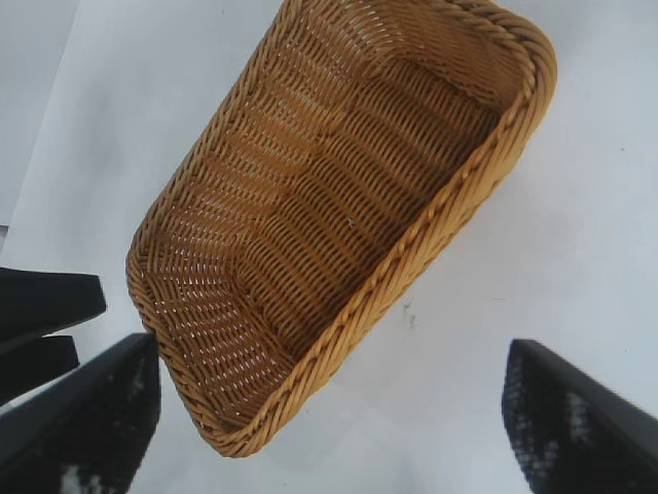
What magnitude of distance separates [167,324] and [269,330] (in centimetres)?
7.4

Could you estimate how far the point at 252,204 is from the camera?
39.7cm

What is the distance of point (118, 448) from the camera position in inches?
3.96

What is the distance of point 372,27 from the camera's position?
0.360m

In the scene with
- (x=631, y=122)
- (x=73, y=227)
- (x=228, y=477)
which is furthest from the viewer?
(x=73, y=227)

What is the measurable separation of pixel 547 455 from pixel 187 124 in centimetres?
45.0

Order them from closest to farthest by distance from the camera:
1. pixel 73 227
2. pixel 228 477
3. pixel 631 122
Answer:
pixel 631 122, pixel 228 477, pixel 73 227

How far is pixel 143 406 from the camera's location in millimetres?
111

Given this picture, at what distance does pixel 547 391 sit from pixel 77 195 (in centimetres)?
56.3

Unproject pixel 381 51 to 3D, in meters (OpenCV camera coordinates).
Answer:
(0.035, -0.130, 0.375)

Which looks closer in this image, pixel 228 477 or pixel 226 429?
pixel 226 429

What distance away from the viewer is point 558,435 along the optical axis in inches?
3.85

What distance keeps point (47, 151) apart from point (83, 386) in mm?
612

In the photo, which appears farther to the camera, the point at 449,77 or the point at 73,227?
the point at 73,227

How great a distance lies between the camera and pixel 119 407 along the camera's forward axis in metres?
0.100

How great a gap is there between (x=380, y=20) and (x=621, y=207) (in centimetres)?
19.0

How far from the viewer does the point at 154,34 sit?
54.9 cm

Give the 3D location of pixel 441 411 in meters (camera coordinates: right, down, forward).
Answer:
(0.063, 0.102, 0.308)

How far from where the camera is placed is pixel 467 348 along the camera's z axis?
0.308m

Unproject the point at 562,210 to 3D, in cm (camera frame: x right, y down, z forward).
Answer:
(12.9, -1.4, 29.7)

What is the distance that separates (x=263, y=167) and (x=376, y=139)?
8.4 cm

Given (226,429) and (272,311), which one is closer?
(226,429)

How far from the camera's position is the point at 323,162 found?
0.391 metres
